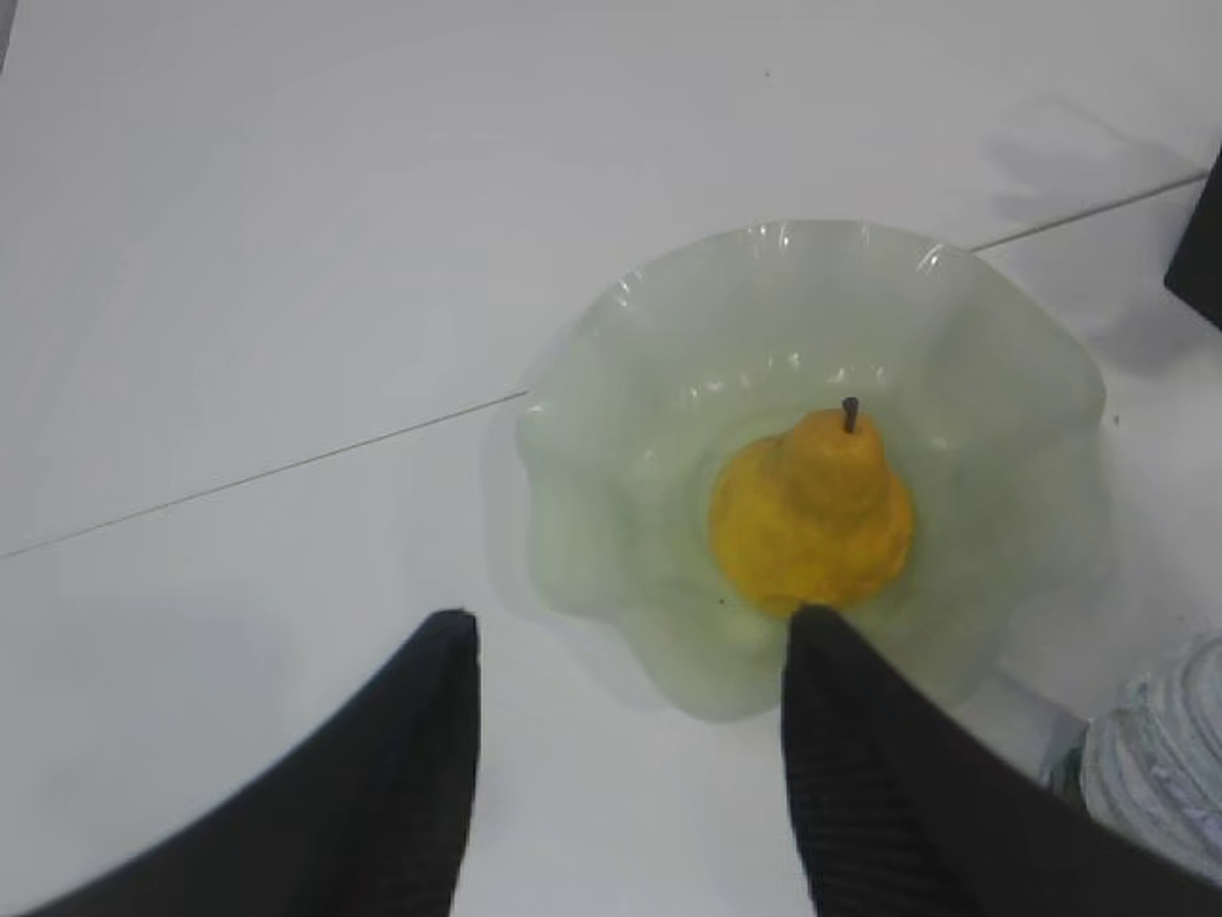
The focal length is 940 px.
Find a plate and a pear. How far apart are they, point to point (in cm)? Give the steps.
Plate: at (632, 383), depth ≈ 41.6 cm
Pear: at (810, 516), depth ≈ 32.3 cm
Offset across the image ≈ 7.8 cm
Depth offset = 41.6 − 32.3 = 9.3 cm
Total distance = √(offset across the image² + depth offset²) = √(7.8² + 9.3²) = 12.1 cm
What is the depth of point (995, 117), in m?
0.506
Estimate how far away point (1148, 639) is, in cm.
34.5
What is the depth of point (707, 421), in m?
0.428
